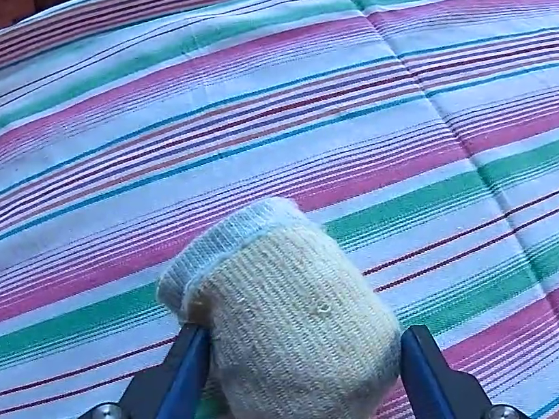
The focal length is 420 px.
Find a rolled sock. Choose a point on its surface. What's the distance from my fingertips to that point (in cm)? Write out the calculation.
Where the fingertips would meet: at (306, 337), depth: about 12.9 cm
Rolled sock: at (299, 338), depth: about 10.5 cm
Forward = object depth - fingertip depth = 10.5 - 12.9 = -2.4 cm
Right of the fingertips: about -0.2 cm
Down from the fingertips: about -0.7 cm
Total distance = sqrt(forward^2 + right^2 + down^2) = sqrt((-2.4)^2 + (-0.2)^2 + (-0.7)^2) = 2.5 cm
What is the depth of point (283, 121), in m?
0.187
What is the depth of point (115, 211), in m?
0.168
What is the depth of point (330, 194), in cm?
17.0
